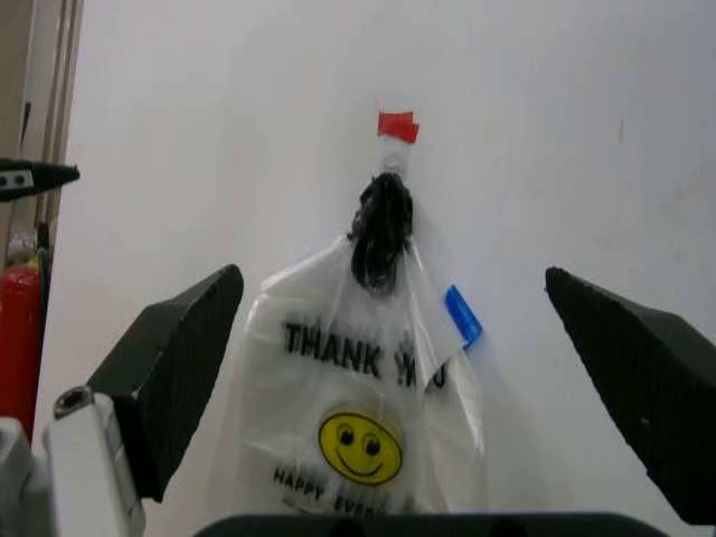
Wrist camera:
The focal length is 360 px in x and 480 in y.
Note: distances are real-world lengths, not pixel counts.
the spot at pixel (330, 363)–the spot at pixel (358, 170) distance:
21 cm
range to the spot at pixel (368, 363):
47 cm
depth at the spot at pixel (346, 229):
53 cm
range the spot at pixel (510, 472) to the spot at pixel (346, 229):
31 cm
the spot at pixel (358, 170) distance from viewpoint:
53 cm
